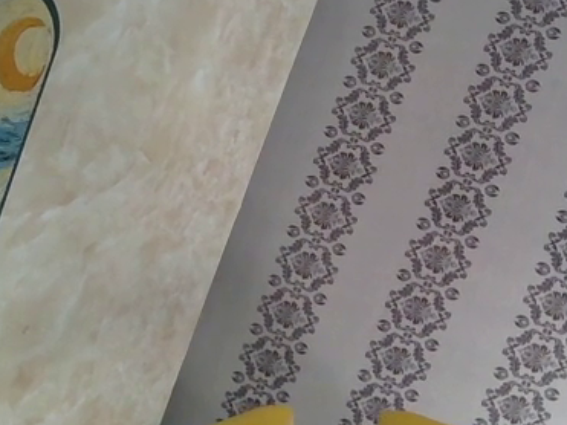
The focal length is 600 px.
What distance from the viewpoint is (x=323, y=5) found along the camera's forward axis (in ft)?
2.231

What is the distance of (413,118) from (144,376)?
1.253ft

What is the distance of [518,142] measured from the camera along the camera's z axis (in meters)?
0.628

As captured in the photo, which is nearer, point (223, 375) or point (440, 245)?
point (440, 245)

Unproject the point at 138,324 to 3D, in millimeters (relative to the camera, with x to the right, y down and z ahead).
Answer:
(-114, 89, 486)

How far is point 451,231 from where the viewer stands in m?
0.643

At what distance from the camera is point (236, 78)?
1.590 ft

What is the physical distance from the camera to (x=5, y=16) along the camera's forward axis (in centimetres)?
14.9

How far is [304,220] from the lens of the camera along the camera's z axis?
68.1 centimetres

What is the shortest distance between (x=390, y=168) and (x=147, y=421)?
1.182 ft

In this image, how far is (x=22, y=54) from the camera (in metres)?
0.159

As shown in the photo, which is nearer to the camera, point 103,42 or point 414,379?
point 103,42

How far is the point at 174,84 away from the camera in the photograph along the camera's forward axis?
1.305ft

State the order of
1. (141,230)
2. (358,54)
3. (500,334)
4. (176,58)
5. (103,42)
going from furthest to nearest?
(358,54) > (500,334) > (141,230) > (176,58) > (103,42)

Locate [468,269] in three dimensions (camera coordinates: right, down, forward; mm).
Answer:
(200, 62, 638)

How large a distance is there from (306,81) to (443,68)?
0.154 meters

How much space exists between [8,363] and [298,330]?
1.258 feet

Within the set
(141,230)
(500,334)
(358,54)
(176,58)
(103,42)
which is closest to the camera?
(103,42)

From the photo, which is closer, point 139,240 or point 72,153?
point 72,153

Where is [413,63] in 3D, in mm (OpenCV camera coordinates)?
(144, -165, 657)

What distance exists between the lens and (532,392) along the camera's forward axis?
0.618 meters

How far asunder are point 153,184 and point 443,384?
40.0 centimetres

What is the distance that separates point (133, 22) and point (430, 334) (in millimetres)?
461
